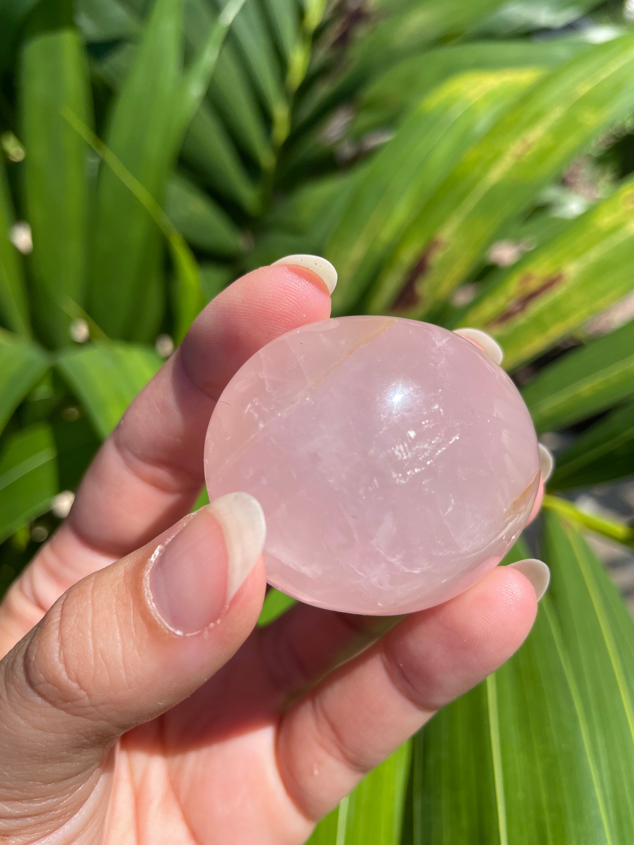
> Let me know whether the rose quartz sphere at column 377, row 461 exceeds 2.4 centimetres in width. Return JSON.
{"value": true}
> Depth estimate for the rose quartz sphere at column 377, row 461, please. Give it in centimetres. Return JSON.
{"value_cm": 10.2}
